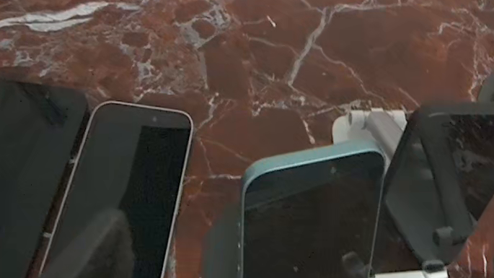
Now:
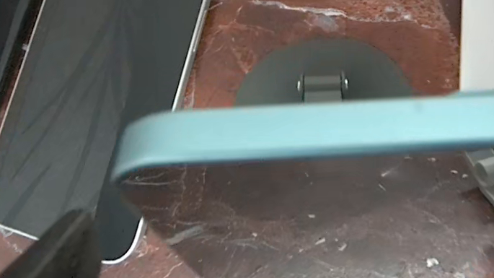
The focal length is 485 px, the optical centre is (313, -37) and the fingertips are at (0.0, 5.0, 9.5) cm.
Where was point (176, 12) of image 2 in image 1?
[162, 193]
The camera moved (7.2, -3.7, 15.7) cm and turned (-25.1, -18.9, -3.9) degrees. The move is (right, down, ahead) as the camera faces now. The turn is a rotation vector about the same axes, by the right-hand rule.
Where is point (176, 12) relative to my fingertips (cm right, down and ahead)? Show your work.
Match in image 1: (162, 193)
Lens distortion: small
With the camera's turn undone = (162, 193) rotated by (25.1, 18.9, 3.9) degrees = (328, -45)
Parallax in x = 328 − 176 = 152 px
Pixels from centre = 328 − 313 = 15 px
Depth = (focal length × move right − pixels from centre × move ahead) / parallax = (485 × 7.2 − 15 × 15.7) / 152 = (3492 − 235.5) / 152 = 3256.5 / 152 = 21.4 cm
Right of the camera ≈ -6.0 cm
Down from the camera ≈ 2.0 cm
Offset = (right, down, depth) − fingertips = (-6.0, 2.0, 21.4) − (0.0, 5.0, 9.5) = (-6.0, -3.0, 11.9) cm
Between the fingers? no
